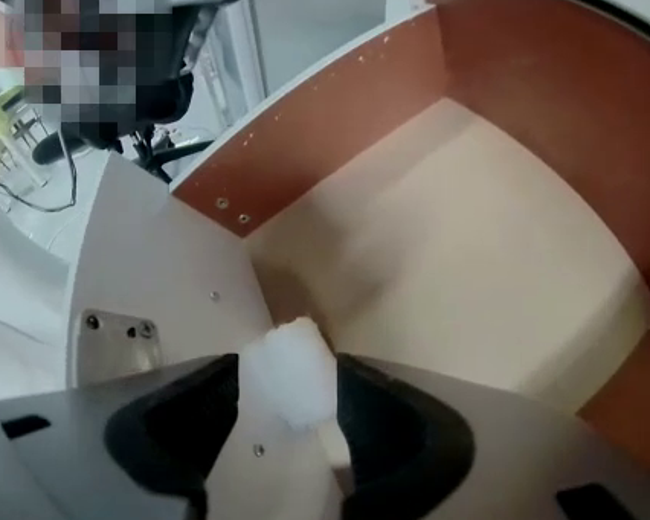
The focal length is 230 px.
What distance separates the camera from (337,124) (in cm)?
18.7

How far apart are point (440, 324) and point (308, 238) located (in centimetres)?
13.5

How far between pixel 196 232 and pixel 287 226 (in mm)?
94

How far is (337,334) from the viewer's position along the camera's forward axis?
0.189 meters

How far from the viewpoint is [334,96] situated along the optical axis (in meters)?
0.164

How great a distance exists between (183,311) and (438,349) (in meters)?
0.174

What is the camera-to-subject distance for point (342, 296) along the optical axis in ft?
0.644

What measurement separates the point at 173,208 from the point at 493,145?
0.929ft

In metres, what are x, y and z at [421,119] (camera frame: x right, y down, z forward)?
(0.105, -0.144, 0.214)

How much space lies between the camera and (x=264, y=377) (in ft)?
0.484

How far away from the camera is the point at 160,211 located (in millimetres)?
139

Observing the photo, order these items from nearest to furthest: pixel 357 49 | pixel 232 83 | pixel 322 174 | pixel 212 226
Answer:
pixel 357 49 → pixel 212 226 → pixel 322 174 → pixel 232 83

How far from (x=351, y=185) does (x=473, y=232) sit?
118 millimetres

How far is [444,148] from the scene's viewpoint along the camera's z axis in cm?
19.7

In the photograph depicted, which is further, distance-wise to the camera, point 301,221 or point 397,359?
point 301,221

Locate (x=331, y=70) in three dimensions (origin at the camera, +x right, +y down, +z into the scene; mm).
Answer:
(10, -141, 143)

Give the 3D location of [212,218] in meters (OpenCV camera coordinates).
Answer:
(-0.107, -0.039, 0.202)

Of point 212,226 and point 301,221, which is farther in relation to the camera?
point 301,221

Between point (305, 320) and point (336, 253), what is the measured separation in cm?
7.0

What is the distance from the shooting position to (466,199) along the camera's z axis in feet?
0.584

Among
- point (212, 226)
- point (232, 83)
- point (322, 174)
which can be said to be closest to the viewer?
point (212, 226)

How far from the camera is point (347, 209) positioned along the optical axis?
21.8 cm

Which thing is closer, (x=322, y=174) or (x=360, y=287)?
(x=360, y=287)
